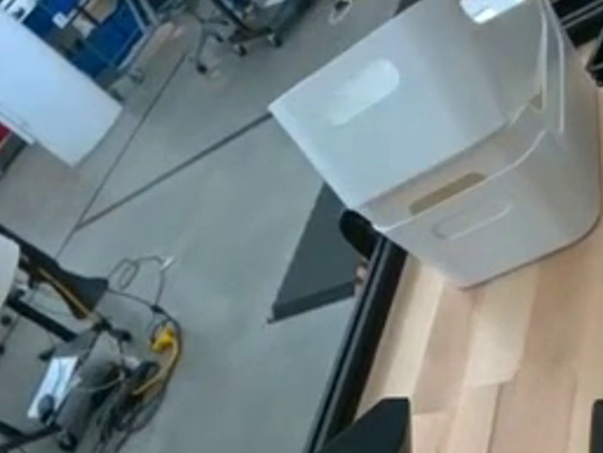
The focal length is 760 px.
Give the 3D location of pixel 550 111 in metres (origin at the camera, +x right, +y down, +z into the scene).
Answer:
(0.154, -0.072, 0.460)

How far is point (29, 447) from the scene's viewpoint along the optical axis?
11.013 feet

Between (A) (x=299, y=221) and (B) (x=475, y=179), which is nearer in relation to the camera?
(B) (x=475, y=179)

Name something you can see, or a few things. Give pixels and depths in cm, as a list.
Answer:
- white baskets [451, 137]: 44.0 cm

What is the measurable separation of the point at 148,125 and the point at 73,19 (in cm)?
92.3

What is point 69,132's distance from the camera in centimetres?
568.2

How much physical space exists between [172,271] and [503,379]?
3.254m

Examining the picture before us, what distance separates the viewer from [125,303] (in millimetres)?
3695

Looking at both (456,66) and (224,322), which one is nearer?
(456,66)

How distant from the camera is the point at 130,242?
4.350 metres

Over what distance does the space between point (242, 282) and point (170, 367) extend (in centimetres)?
43.2

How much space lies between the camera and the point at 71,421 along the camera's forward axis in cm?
325.7

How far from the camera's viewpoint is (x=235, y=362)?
2671 millimetres

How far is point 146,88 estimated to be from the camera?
6.054 meters

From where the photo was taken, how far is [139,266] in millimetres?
3986

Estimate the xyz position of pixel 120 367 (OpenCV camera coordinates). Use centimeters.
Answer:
(-71.4, 57.4, 319.2)

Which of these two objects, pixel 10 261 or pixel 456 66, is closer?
pixel 10 261

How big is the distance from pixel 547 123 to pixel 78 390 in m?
3.068
